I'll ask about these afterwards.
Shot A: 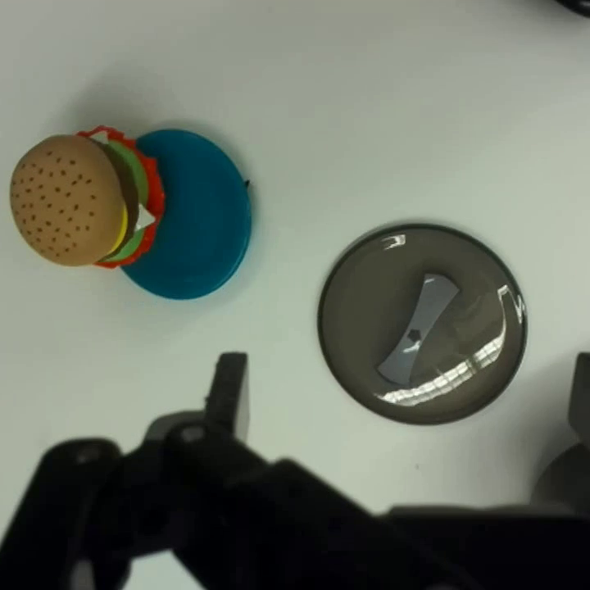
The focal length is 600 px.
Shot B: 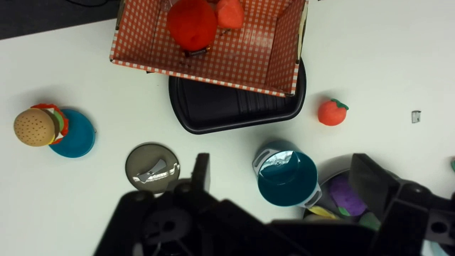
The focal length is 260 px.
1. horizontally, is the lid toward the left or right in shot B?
left
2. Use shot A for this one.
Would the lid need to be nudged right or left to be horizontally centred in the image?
left
